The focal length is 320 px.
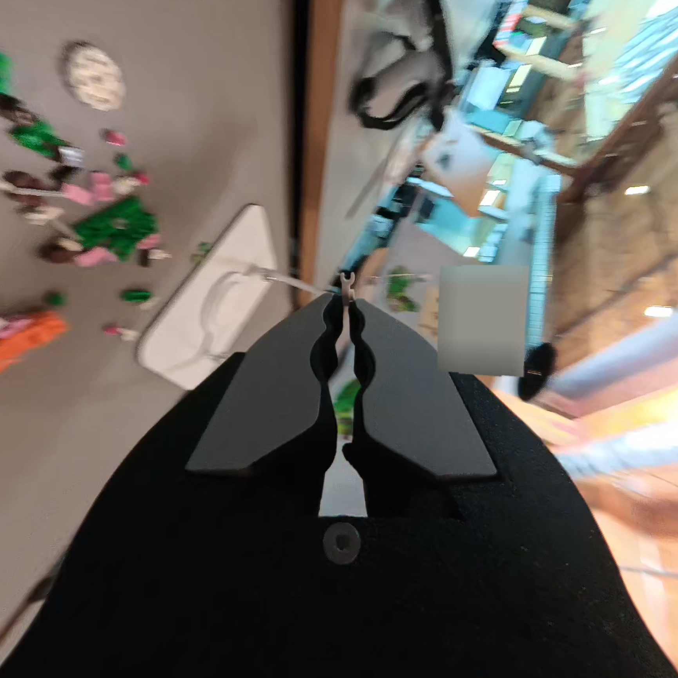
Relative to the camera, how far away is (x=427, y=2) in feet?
1.06

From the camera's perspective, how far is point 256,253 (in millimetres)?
434

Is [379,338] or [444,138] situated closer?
[379,338]

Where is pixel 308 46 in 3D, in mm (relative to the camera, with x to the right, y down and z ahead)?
(-33, -327, 336)

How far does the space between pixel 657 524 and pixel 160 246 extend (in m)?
3.68

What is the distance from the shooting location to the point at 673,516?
236.0 centimetres

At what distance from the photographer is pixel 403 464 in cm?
6.6

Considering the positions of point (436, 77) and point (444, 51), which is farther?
point (436, 77)

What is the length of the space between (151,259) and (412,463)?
0.28m

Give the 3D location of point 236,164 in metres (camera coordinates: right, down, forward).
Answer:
(-0.103, -0.179, 0.315)

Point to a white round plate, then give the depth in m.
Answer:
(95,75), 0.167 m

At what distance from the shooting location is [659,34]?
398.3cm

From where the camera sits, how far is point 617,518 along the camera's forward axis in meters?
2.52

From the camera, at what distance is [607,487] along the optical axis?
8.682 ft

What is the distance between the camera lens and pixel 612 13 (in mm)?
4271

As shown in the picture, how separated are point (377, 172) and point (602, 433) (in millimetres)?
2985

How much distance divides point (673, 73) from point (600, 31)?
1445 millimetres

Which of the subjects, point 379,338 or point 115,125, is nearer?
point 379,338

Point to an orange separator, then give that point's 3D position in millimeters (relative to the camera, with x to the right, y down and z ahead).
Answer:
(13, 348), at (-192, 4, 192)
